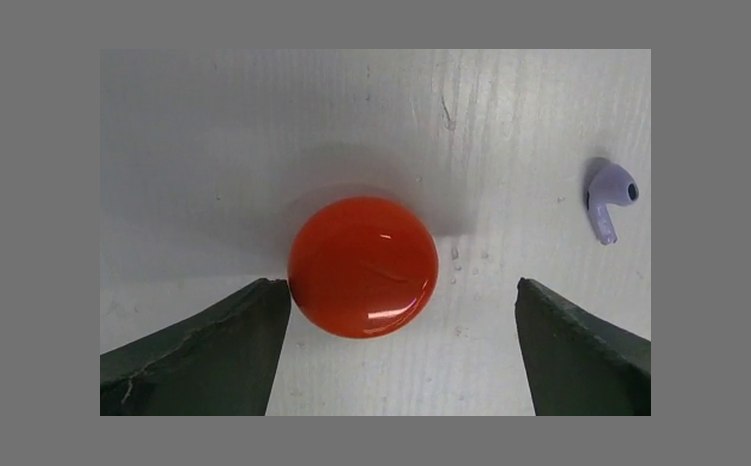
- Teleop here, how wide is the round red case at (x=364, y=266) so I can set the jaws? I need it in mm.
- Somewhere near 48 millimeters.
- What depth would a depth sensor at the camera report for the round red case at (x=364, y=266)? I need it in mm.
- It's about 145 millimeters away.
